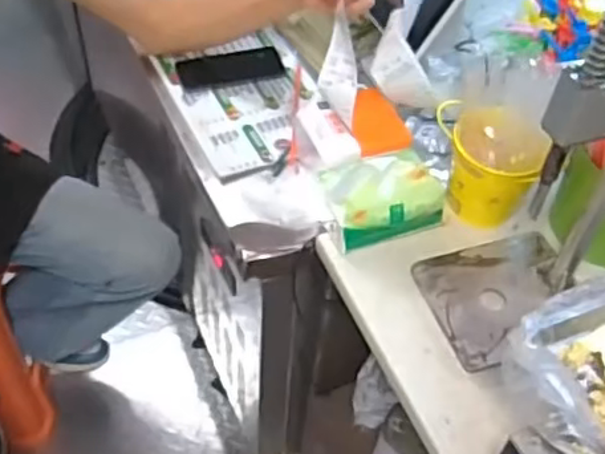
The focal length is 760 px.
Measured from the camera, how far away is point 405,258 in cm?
89.4

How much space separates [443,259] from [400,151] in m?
0.14

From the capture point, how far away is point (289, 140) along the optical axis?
1047mm

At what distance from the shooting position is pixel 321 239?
3.012 feet

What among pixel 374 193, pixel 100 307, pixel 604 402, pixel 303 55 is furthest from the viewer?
pixel 100 307

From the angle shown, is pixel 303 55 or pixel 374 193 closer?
pixel 374 193

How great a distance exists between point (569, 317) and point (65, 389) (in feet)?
3.75

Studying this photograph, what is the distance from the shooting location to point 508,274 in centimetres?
90.0

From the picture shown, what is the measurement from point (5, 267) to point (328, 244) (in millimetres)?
669

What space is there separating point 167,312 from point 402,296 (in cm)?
96.5

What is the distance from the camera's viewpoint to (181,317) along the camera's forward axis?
5.647 ft

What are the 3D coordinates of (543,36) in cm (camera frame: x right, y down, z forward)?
(29.9, -23.6, 93.7)

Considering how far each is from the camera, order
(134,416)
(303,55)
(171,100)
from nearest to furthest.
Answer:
(171,100), (303,55), (134,416)

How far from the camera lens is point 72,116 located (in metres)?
2.04

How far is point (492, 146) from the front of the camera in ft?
2.96

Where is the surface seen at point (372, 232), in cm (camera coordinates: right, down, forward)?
(8.2, 0.7, 89.6)

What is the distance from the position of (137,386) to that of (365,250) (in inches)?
39.30

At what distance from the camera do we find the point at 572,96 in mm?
625

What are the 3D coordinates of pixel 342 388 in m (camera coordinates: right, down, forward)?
(0.063, 0.249, 1.172)

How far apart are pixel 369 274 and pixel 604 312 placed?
0.27 meters

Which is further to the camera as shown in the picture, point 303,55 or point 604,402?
point 303,55

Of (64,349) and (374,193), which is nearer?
(374,193)

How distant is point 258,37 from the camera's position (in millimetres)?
1194
